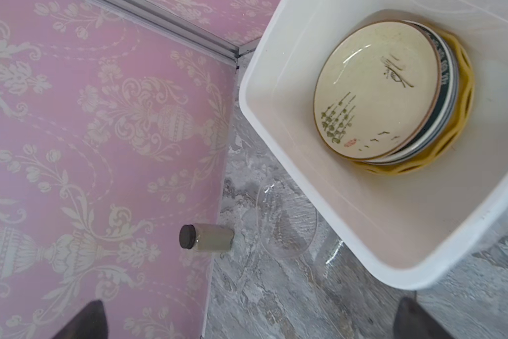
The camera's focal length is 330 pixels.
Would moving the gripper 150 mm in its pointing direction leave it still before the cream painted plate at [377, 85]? yep
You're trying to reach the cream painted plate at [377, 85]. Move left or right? right
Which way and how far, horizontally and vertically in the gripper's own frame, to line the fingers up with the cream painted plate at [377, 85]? right 180 mm and down 68 mm
